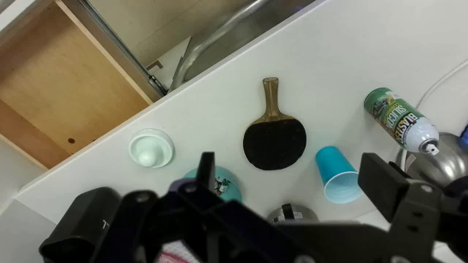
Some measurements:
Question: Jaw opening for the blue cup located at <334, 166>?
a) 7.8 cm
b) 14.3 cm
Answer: a)

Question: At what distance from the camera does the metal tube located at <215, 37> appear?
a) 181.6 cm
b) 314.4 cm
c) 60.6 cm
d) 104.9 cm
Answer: c)

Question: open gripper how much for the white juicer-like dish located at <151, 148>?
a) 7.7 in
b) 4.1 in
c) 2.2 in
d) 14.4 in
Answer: b)

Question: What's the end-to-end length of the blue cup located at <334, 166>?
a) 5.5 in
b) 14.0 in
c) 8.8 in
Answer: a)

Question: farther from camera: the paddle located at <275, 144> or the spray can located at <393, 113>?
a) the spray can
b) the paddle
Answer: b)

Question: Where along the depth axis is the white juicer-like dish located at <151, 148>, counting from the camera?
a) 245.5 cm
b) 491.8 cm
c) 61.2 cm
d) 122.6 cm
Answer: c)

